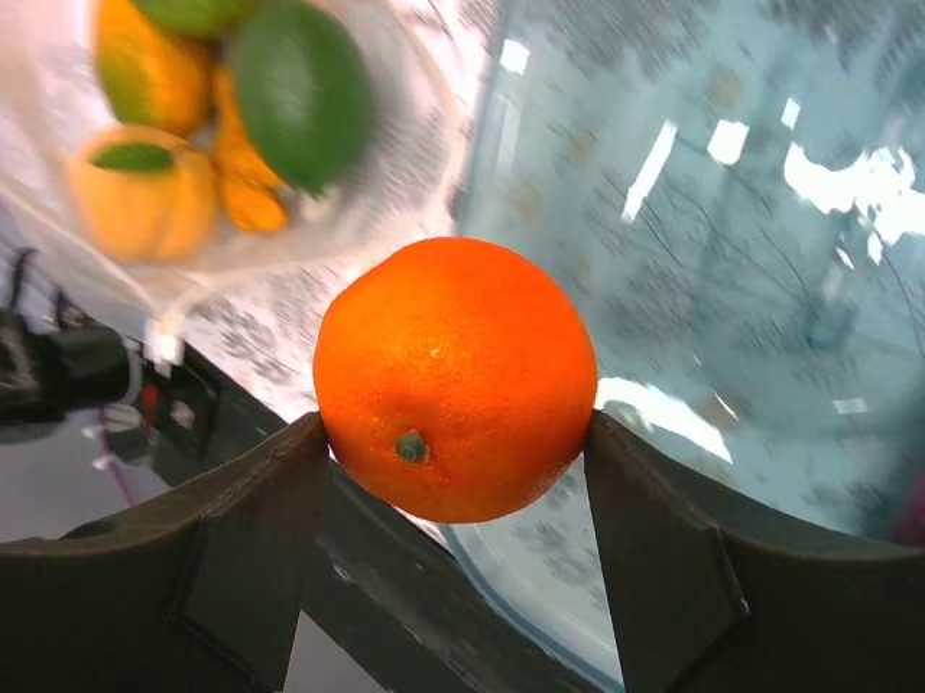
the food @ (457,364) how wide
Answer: I'd estimate 6.6 cm.
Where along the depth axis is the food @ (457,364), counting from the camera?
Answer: About 12.1 cm from the camera.
